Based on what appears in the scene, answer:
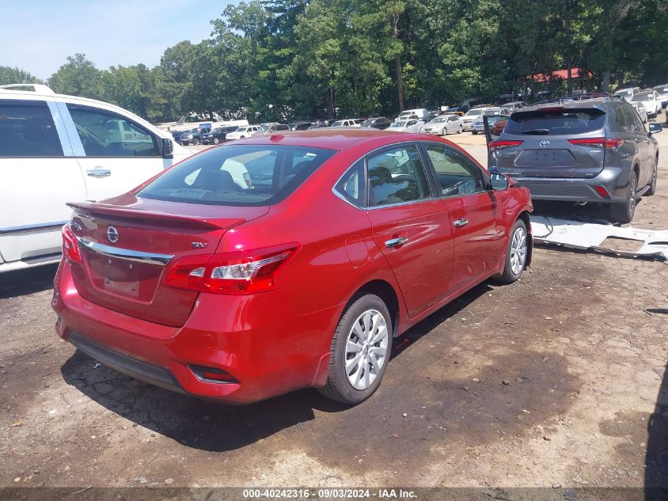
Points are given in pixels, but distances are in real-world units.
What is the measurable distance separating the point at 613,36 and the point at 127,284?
1881 inches

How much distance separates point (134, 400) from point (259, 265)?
1.56 meters

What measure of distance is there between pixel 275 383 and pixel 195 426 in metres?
0.74

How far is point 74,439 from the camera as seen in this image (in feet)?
10.7

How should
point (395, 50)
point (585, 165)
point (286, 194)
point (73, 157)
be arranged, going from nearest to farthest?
point (286, 194), point (73, 157), point (585, 165), point (395, 50)

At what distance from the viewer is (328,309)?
315 centimetres

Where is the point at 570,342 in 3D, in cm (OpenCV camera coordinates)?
(188, 73, 441)

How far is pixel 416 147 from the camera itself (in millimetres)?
4282

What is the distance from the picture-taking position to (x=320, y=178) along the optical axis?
3387 mm

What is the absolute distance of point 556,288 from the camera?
18.5ft

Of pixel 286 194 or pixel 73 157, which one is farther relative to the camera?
pixel 73 157

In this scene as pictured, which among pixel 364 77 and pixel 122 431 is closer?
pixel 122 431

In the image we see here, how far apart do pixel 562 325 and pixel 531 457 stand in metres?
2.00

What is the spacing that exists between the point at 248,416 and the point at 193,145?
55.3 meters

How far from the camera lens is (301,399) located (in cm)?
368

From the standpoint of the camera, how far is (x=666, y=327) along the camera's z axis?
4.60 m

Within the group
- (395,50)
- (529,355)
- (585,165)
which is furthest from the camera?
(395,50)

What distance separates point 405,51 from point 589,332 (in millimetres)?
52350

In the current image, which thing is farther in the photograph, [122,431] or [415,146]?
[415,146]

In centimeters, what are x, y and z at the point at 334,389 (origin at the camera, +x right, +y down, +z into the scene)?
(0, 83, 332)

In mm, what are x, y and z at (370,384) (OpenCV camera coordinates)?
(233, 864, 3586)

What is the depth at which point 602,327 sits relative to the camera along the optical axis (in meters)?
4.67

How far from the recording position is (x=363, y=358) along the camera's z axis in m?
3.51
